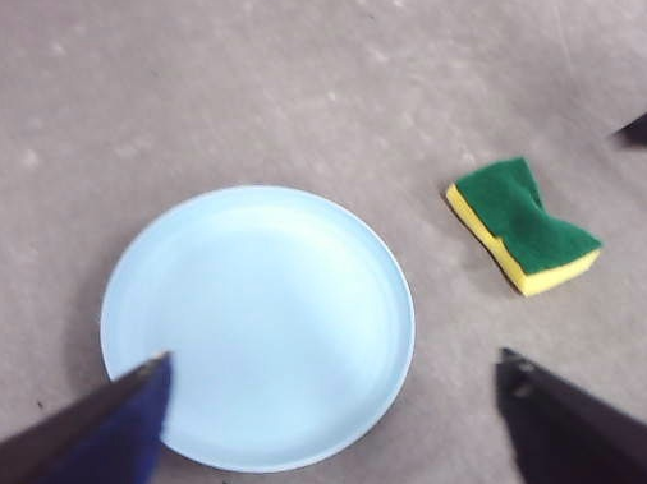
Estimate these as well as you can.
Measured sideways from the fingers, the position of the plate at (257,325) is 5.2 cm left.
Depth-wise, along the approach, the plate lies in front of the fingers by 23.5 cm.
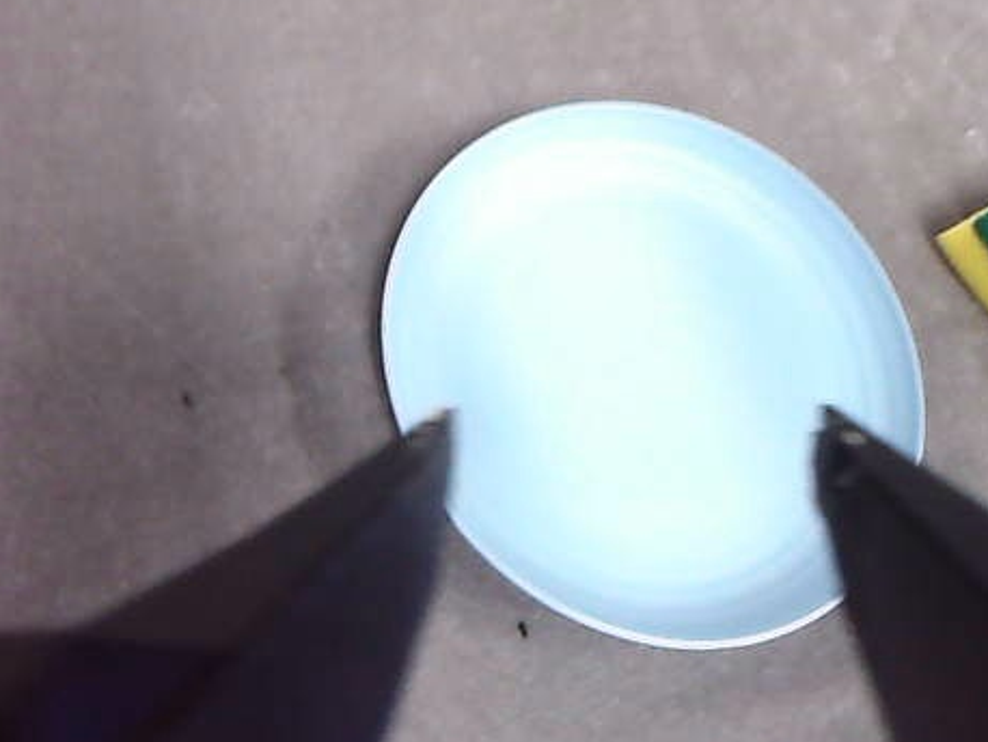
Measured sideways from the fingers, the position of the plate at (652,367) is 0.6 cm right.
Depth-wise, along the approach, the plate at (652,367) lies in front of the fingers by 20.2 cm.
